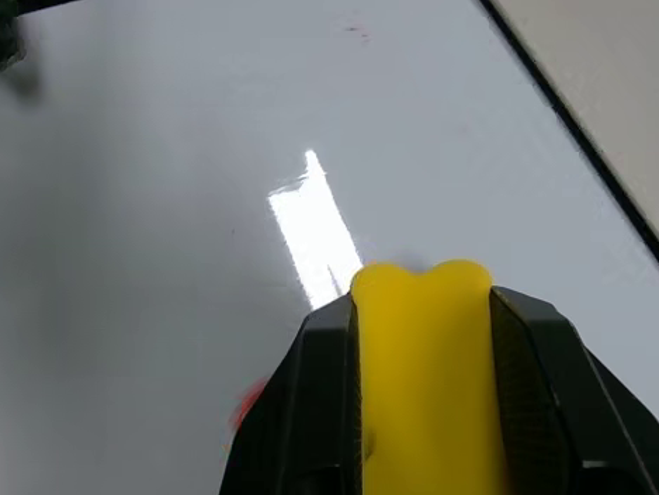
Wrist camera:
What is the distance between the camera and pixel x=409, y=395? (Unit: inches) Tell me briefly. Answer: From the viewpoint of this photo, pixel x=409, y=395 is 3.4 inches away.
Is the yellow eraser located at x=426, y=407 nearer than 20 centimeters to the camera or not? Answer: yes
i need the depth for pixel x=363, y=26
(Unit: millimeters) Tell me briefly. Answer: Relative to the camera, pixel x=363, y=26 sits at a depth of 145 millimeters.
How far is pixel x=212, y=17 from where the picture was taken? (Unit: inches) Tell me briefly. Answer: In this image, the depth of pixel x=212, y=17 is roughly 5.7 inches.
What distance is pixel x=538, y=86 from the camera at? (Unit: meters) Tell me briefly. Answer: The z-distance from the camera to pixel x=538, y=86 is 0.140 meters.
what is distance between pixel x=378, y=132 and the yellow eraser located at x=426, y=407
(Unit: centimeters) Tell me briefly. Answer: distance from pixel x=378, y=132 to the yellow eraser located at x=426, y=407 is roughly 7.2 centimeters
